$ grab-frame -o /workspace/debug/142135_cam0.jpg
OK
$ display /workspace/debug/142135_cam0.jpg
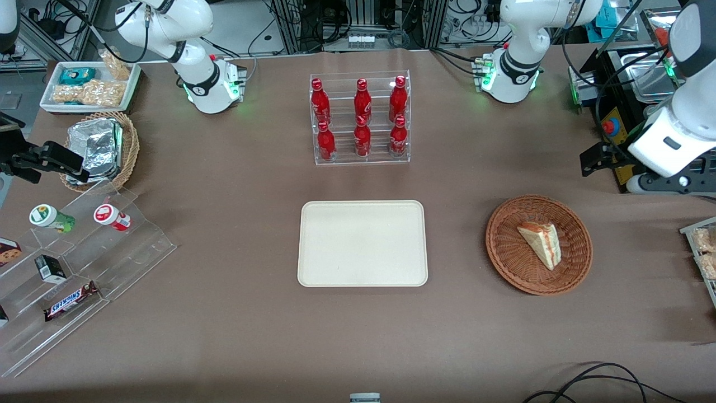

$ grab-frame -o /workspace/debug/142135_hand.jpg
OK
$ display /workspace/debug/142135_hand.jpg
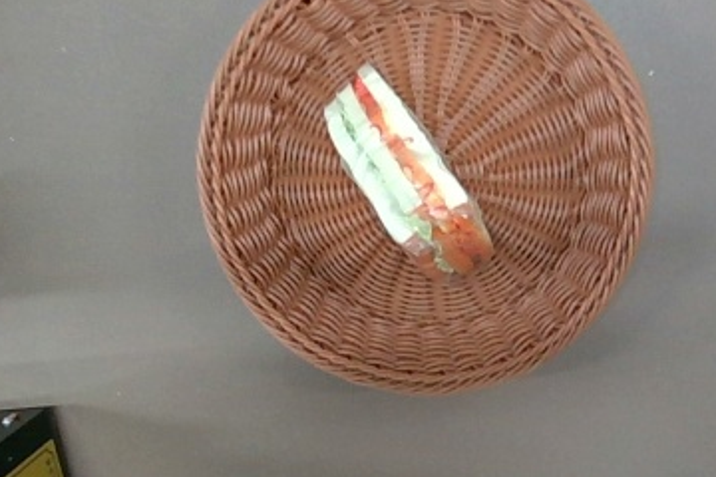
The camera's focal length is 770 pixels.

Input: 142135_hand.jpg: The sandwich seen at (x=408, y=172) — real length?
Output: approx. 139 mm
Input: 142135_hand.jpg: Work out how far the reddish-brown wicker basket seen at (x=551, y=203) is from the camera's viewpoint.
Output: approx. 543 mm
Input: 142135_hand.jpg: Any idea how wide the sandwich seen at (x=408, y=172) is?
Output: approx. 49 mm
